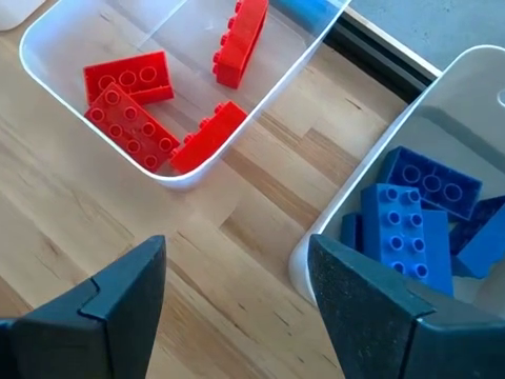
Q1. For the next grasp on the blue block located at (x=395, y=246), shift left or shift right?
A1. right

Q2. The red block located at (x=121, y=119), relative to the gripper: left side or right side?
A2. left

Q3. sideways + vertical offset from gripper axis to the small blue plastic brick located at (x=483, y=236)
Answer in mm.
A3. right 175, down 54

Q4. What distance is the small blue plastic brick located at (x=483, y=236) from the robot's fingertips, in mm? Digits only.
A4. 213

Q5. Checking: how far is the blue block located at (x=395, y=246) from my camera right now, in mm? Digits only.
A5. 215

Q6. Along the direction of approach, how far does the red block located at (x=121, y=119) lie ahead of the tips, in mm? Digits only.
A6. 149

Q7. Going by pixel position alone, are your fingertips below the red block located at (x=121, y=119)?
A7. yes

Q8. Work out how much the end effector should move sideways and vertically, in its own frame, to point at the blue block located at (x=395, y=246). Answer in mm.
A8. right 108, down 53

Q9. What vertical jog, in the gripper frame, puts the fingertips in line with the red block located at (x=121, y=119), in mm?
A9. up 18

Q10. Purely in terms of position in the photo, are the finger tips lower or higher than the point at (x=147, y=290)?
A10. higher

